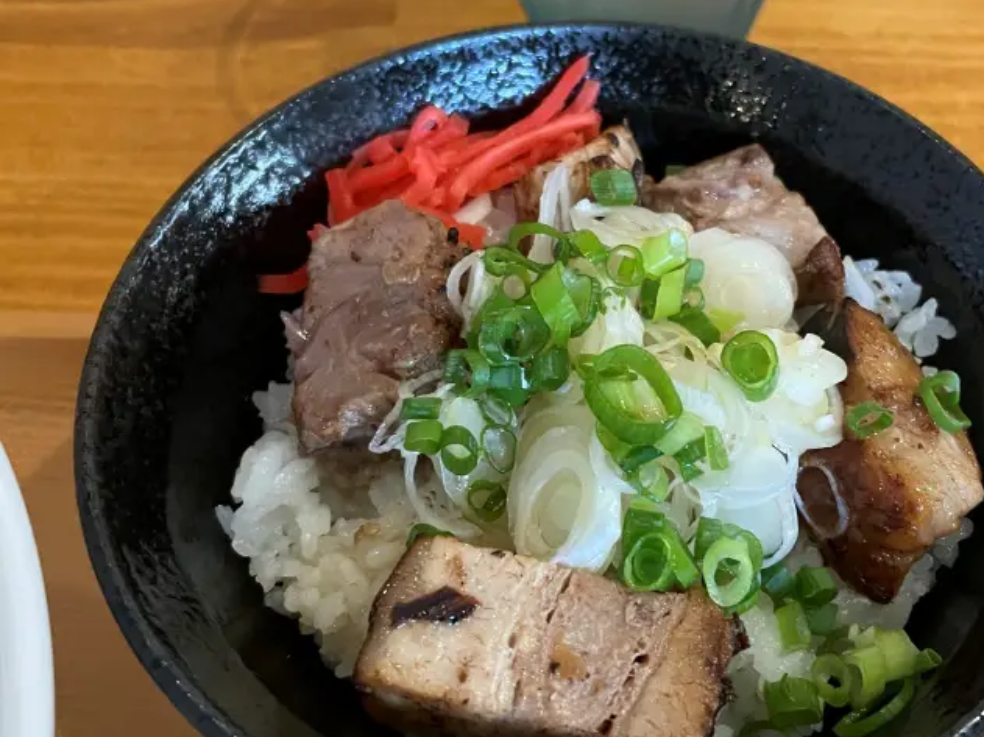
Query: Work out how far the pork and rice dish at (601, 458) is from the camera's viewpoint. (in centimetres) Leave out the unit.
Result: 22.3
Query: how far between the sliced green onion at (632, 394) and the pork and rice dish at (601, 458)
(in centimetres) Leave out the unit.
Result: 1.0
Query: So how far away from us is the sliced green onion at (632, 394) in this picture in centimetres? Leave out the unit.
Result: 22.4
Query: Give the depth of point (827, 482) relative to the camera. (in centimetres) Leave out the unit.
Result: 24.0
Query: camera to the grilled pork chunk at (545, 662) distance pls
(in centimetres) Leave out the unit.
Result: 21.0
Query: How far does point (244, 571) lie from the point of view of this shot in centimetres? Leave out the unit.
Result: 23.8
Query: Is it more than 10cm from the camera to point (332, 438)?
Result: Yes.
